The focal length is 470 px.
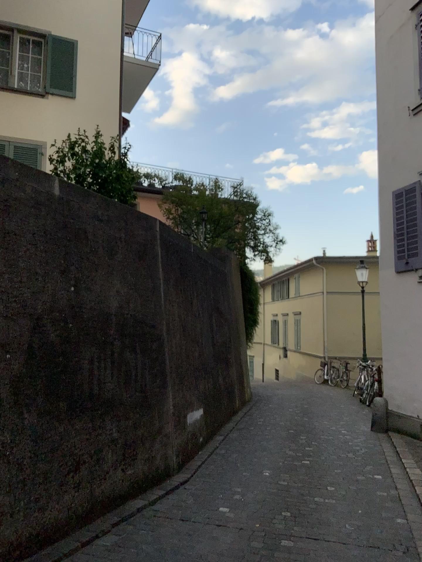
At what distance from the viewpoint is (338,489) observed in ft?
15.1

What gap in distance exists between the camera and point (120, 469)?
4.10 m

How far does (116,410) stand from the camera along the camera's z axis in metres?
4.17

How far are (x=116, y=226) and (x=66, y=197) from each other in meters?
0.70

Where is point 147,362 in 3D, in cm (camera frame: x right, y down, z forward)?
(-65, 84, 476)

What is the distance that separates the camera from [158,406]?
485 cm

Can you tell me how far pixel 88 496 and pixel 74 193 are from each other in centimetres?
244

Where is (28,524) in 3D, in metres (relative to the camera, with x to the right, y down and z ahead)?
(-1.18, 1.58, 3.04)

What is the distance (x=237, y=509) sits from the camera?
13.2 feet

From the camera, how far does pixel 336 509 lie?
162 inches

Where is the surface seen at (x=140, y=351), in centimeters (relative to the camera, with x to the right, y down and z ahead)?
(-70, 71, 466)

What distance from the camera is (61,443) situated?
3439 mm

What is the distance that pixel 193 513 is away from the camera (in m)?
3.91

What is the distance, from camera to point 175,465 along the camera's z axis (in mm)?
4980

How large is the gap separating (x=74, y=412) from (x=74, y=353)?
1.48ft
